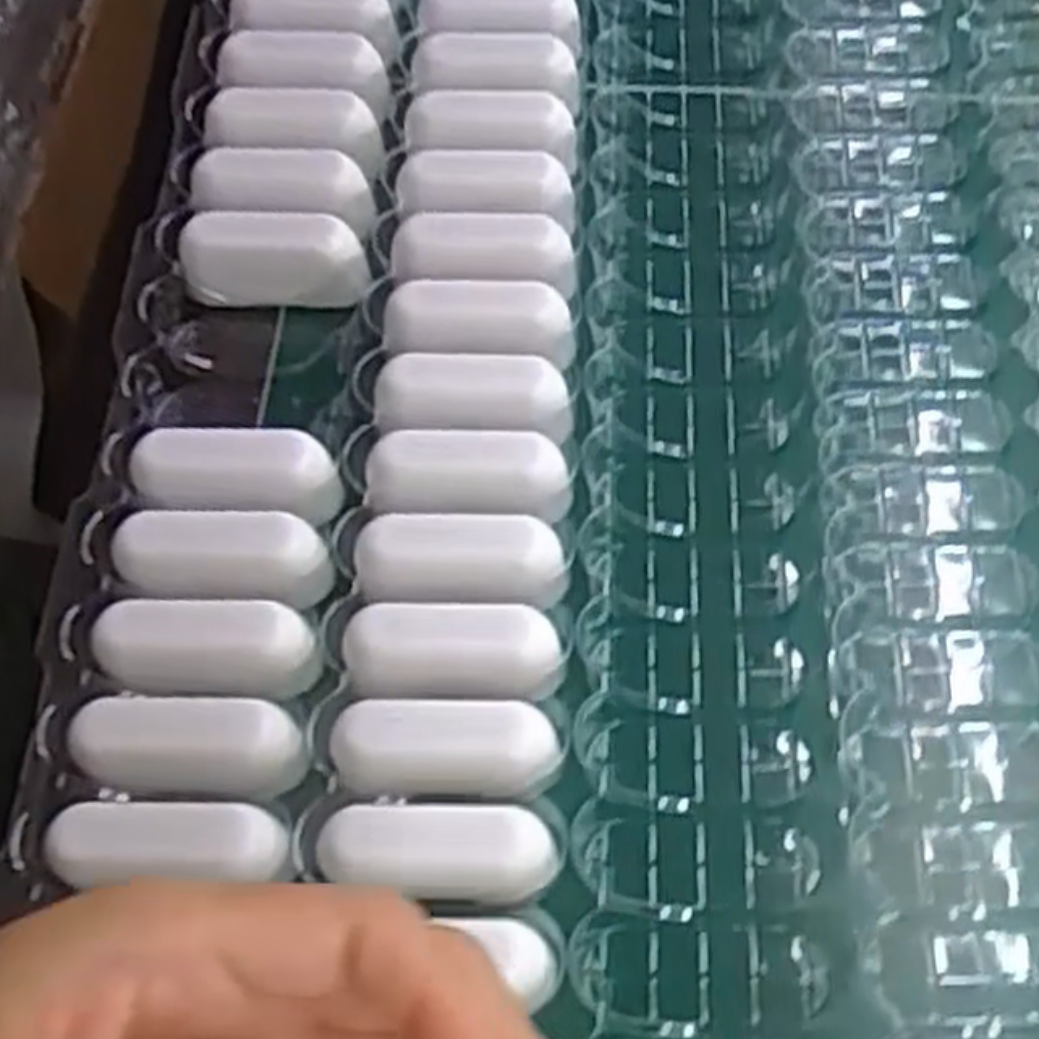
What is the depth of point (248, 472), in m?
0.37
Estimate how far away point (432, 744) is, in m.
0.33
